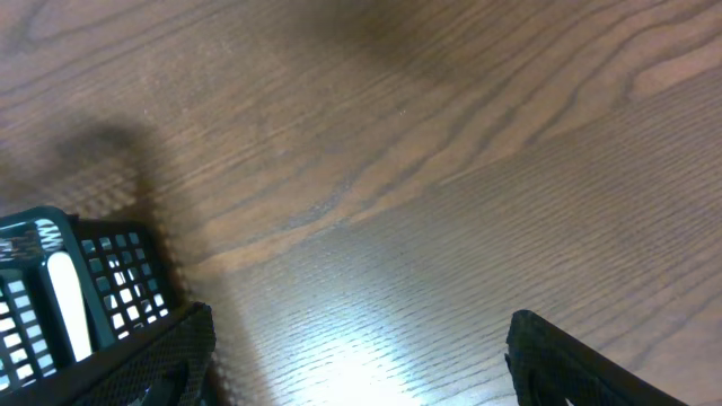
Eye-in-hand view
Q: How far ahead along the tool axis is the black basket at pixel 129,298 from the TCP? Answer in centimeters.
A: 11.8
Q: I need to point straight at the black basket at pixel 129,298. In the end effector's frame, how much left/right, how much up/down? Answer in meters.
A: left 0.151 / down 0.086
